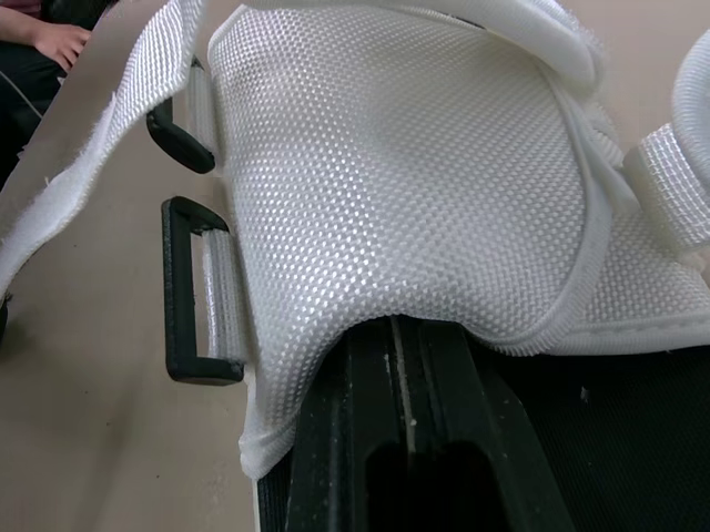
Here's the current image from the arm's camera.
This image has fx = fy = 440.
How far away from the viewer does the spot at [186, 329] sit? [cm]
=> It's 8.8 cm away.
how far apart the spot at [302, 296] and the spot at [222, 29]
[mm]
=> I get 82 mm.
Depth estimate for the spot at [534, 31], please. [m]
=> That's 0.090 m.
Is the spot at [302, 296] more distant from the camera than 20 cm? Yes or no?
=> no
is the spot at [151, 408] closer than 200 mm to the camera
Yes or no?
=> yes
